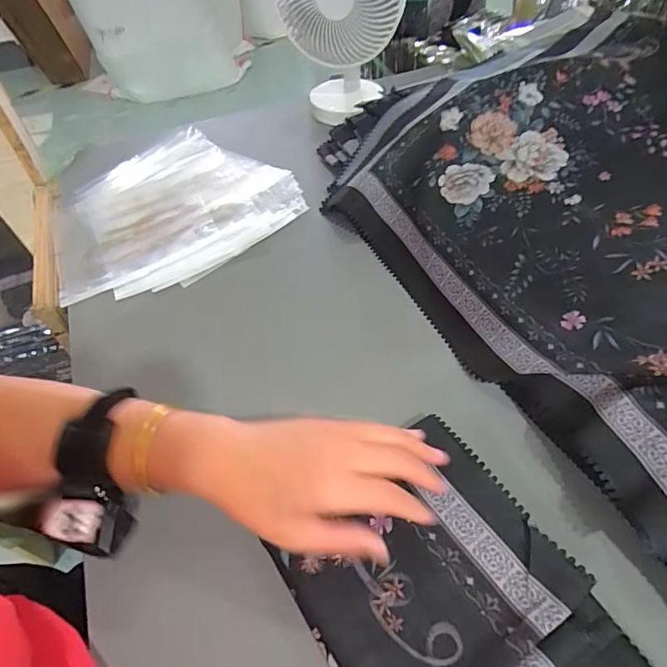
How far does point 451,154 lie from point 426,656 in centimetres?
48.3

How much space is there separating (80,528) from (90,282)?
13.30 inches

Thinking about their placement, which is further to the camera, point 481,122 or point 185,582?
point 481,122

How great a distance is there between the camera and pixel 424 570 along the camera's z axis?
346 millimetres

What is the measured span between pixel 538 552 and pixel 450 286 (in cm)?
26.3

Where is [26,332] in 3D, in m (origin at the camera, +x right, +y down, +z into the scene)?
(-0.459, -0.002, 0.698)

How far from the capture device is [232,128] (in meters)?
0.830

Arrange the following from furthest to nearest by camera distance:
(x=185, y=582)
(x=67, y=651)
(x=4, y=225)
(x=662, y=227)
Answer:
(x=4, y=225), (x=662, y=227), (x=185, y=582), (x=67, y=651)

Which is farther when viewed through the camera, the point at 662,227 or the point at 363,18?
the point at 363,18

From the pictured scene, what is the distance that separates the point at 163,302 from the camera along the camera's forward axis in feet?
1.764

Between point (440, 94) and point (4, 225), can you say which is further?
point (4, 225)

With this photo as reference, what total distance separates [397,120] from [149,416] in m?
0.494

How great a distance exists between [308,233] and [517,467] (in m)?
0.368

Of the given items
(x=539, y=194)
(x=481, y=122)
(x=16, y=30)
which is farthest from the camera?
(x=16, y=30)

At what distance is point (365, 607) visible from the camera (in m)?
0.324

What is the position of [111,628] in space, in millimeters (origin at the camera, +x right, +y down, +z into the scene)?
(-161, 214, 338)

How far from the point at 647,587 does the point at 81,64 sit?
8.966ft

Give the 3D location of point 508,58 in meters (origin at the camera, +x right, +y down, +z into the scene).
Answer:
(0.261, -0.411, 0.698)

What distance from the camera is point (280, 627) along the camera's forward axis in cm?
34.5

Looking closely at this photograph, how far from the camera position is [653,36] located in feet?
2.029

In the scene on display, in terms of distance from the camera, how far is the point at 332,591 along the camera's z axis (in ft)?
1.080

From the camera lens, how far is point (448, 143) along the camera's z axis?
54.1cm

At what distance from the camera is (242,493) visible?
300mm
